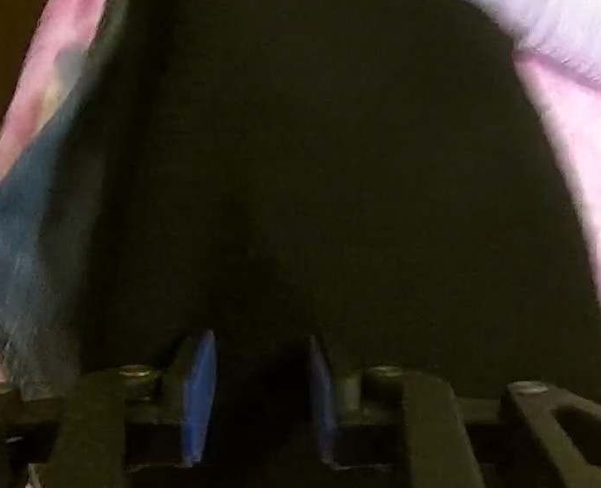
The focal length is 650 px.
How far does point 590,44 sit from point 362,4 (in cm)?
60.1

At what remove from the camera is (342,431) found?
100 millimetres

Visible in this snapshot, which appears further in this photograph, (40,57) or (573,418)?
(40,57)

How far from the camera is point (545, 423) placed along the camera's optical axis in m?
0.085

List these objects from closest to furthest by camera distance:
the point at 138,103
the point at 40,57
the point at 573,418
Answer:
the point at 573,418 < the point at 138,103 < the point at 40,57

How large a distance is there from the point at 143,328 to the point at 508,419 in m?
0.102

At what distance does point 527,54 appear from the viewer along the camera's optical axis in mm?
738

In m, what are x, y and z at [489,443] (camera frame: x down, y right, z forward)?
(0.031, 0.029, 0.094)

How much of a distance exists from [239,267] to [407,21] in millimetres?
149

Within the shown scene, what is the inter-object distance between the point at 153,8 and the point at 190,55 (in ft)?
0.115

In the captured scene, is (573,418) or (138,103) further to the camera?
(138,103)

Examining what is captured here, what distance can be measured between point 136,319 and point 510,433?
0.348 ft

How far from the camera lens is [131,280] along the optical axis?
17.0 centimetres

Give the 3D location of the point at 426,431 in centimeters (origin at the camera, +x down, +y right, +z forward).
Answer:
(2.6, 1.7, 8.5)

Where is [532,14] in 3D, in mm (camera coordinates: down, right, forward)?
(-265, 278, 698)

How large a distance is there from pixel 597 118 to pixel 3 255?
0.747 m

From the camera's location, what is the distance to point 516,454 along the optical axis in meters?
0.086

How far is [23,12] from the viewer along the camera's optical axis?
111.0cm

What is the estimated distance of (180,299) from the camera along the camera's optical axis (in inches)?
6.79

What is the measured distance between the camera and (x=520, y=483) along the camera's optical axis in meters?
0.082

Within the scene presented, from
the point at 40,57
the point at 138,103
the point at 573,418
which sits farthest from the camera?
the point at 40,57

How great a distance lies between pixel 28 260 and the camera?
19.7 cm
